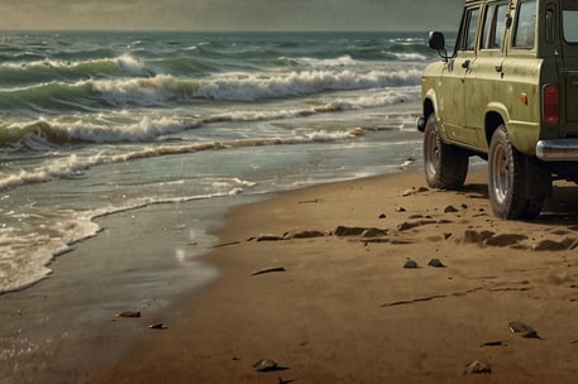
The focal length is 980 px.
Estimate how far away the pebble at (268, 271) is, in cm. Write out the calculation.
Opposite edges: (250, 273), (285, 268)
Real size ~ 25.9 cm
Size in the image = sqrt((285 - 250)**2 + (273 - 268)**2) = 35 px
Distance from the camera = focal length * real size / size in the image = 980 * 25.9 / 35 = 725.2 cm
